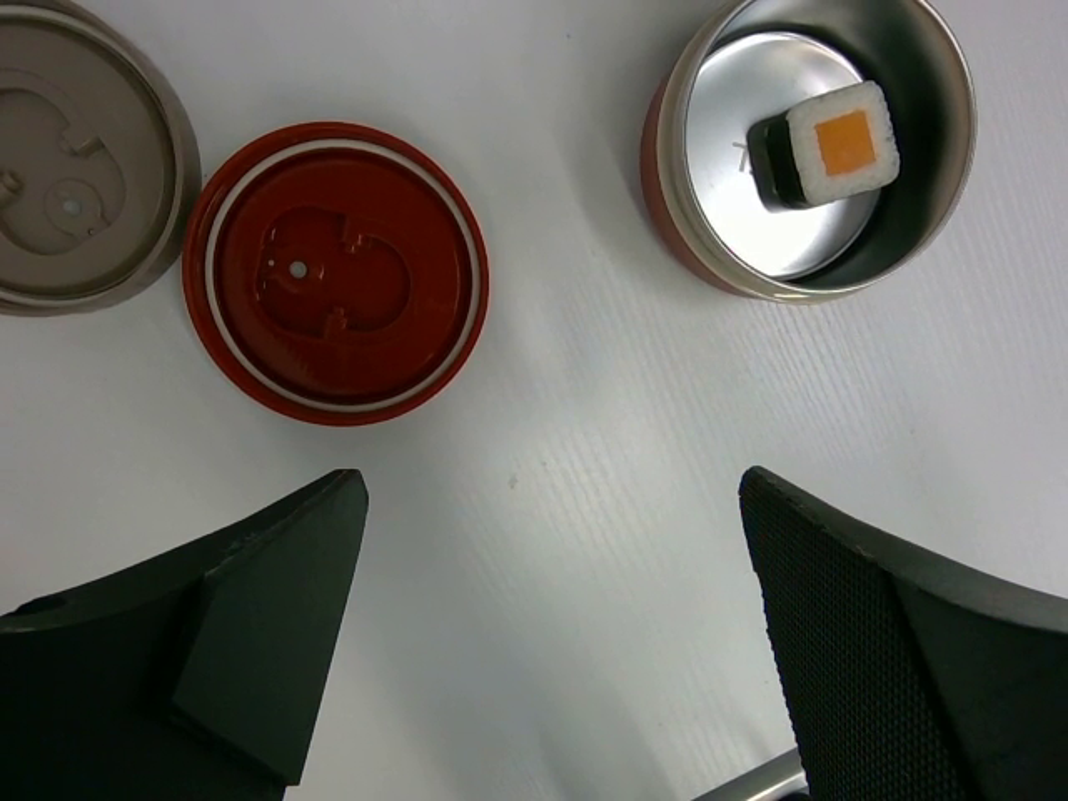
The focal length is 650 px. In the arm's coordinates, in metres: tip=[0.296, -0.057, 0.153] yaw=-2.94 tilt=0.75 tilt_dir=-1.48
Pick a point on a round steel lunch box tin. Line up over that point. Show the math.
Round steel lunch box tin: at (943, 117)
Going straight down, the gripper lands at: (519, 405)
Offset right in the image: about 0.157 m
Offset up in the image: about 0.111 m
Image right, in the arm's axes = (cos(yaw), sin(yaw)) = (cos(-2.94), sin(-2.94)) = (-0.980, -0.200)
Image up, in the arm's axes = (-sin(yaw), cos(yaw)) = (0.200, -0.980)
Move = offset right * image right + offset up * image up = 0.157 * (-0.980, -0.200) + 0.111 * (0.200, -0.980) = (-0.132, -0.140) m
Target = tip + move = (0.296, -0.057) + (-0.132, -0.140) = (0.164, -0.197) m
Distance to move = sqrt((-0.132)^2 + (-0.140)^2) = 0.192 m
Lined up before moving (within 0.02 m)? 0.192 >= 0.02, so no
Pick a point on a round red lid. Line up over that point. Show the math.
Round red lid: at (336, 269)
Going straight down, the gripper lands at: (519, 405)
Offset right in the image: about -0.075 m
Offset up in the image: about 0.059 m
Image right, in the arm's axes = (cos(yaw), sin(yaw)) = (cos(-2.94), sin(-2.94)) = (-0.980, -0.200)
Image up, in the arm's axes = (-sin(yaw), cos(yaw)) = (0.200, -0.980)
Move = offset right * image right + offset up * image up = -0.075 * (-0.980, -0.200) + 0.059 * (0.200, -0.980) = (0.085, -0.043) m
Target = tip + move = (0.296, -0.057) + (0.085, -0.043) = (0.381, -0.100) m
Distance to move = sqrt(0.085^2 + (-0.043)^2) = 0.095 m
Lined up before moving (within 0.02 m)? 0.095 >= 0.02, so no
